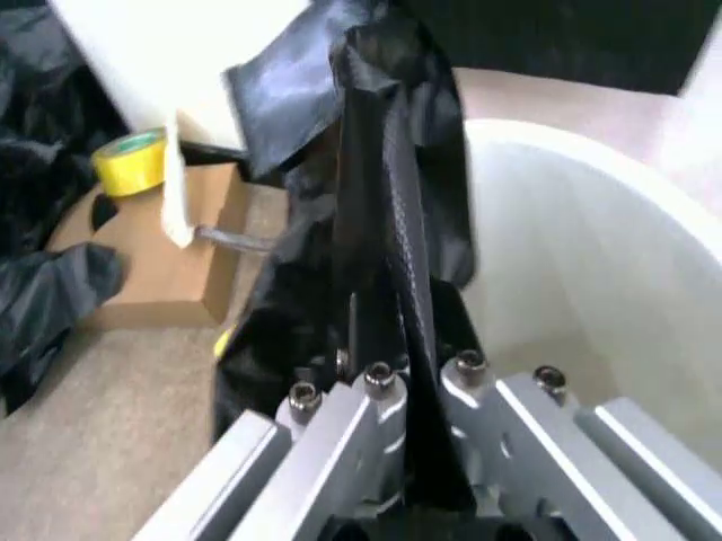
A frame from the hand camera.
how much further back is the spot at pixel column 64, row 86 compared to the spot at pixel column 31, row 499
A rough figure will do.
roughly 10cm

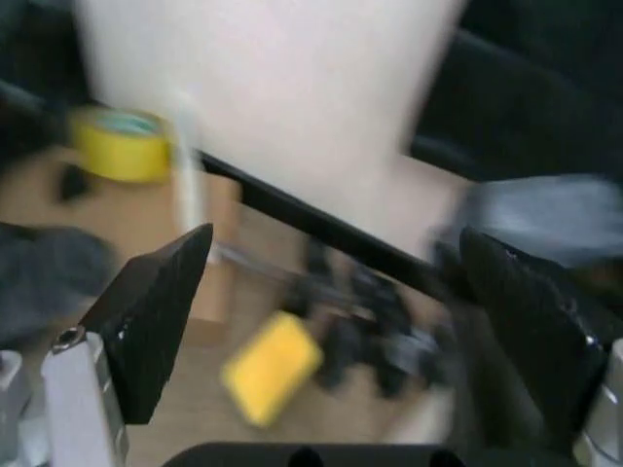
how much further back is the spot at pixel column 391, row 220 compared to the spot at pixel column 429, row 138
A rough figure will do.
roughly 14cm

